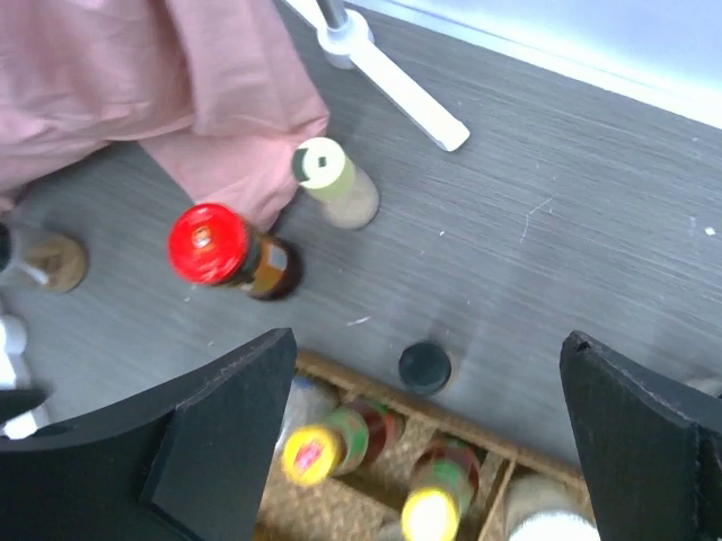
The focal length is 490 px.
which is deeper the white-lidded jar at (334, 180) or the pale yellow lid at (314, 444) Answer: the white-lidded jar
Judging by the image, how wide do you think the pale yellow lid at (314, 444) is? [centimeters] Answer: 3.5 centimetres
Give the depth of the red-lidded jar at (225, 256) relative to the camera. [centimeters] Answer: 37.8 centimetres
Any idea how wide the red-lidded jar at (225, 256) is? [centimeters] Answer: 5.5 centimetres
For a two-finger grasp, how wide is the white-lidded jar at (334, 180)? [centimeters] Answer: 4.5 centimetres
